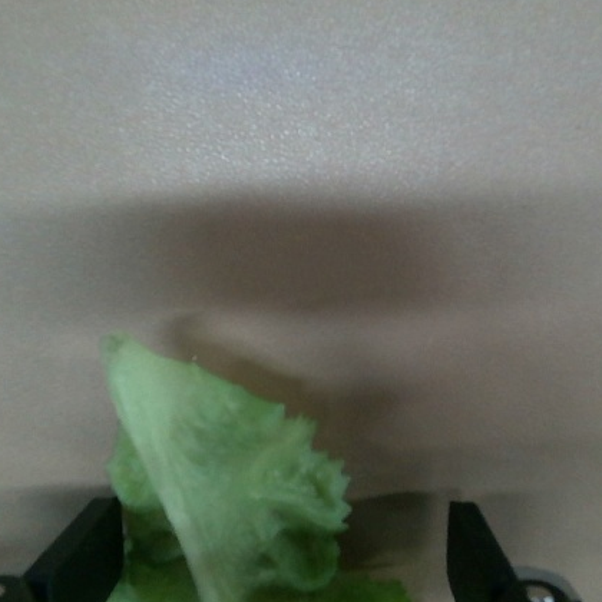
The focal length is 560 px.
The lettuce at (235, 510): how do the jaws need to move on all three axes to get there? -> The move is 1.1 cm left, 1.7 cm up and 3.2 cm back.
